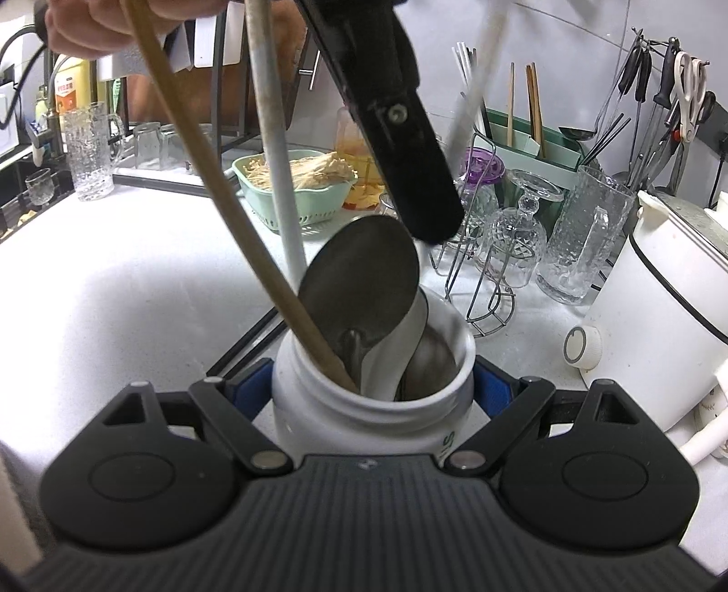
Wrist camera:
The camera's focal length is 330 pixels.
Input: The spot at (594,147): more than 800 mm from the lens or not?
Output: nope
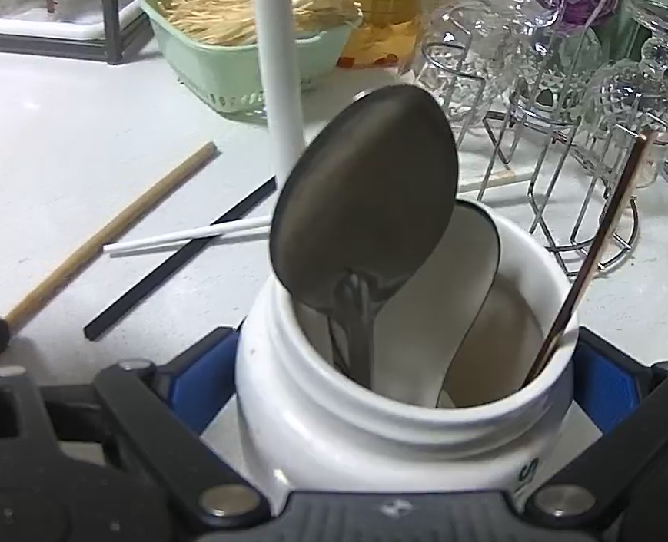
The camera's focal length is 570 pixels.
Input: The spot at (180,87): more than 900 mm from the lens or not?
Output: nope
